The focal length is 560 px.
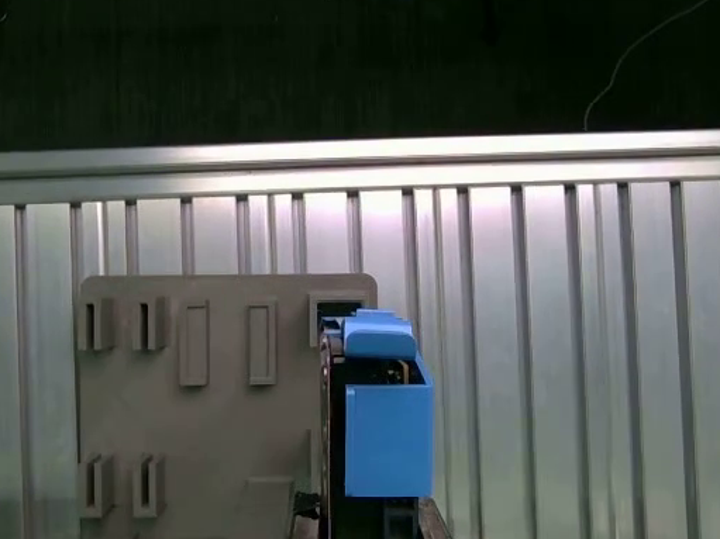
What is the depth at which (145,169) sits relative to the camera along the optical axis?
388 mm

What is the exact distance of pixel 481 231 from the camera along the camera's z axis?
0.41 metres

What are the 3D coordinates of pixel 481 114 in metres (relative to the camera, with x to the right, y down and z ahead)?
(0.263, -0.337, 1.230)

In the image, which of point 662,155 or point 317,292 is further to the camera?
point 662,155

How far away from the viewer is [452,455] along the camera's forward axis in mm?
401

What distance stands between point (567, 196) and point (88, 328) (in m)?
0.35

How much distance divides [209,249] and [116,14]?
1045mm

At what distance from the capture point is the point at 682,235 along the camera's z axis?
1.373 ft

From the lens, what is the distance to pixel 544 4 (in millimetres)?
1253

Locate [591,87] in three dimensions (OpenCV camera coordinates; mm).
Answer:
(508, -400, 1251)

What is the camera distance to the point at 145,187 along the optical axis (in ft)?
1.27

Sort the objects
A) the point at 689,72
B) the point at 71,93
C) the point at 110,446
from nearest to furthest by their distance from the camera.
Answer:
the point at 110,446 → the point at 71,93 → the point at 689,72

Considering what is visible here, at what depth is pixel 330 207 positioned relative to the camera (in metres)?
0.40

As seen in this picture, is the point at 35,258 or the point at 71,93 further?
the point at 71,93

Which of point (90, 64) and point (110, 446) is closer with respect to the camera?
point (110, 446)

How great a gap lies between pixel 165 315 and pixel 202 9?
1.03 m

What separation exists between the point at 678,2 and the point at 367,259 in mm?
1276

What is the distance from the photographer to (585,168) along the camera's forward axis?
0.41m

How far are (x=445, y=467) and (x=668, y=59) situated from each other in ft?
4.04

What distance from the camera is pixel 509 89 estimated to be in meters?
1.24

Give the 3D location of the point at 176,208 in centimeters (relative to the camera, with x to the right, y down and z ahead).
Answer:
(-13.0, -4.3, 39.0)

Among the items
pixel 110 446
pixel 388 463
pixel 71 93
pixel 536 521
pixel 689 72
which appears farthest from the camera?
pixel 689 72

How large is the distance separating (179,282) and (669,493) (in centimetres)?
38.6
